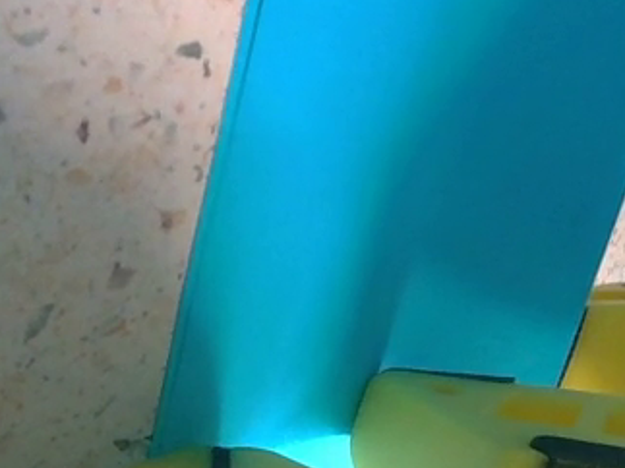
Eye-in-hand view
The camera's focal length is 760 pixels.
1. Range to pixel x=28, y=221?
About 58 millimetres.
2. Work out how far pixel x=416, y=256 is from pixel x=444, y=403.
About 22 millimetres.
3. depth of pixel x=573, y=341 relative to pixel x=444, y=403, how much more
About 57 millimetres.
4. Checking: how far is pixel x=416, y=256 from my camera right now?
About 115 millimetres.
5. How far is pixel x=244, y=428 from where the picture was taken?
About 98 millimetres.
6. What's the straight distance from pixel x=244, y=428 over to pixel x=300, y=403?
About 12 millimetres.
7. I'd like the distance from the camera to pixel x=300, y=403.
About 108 millimetres.
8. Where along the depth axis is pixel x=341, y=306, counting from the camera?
About 106 millimetres.
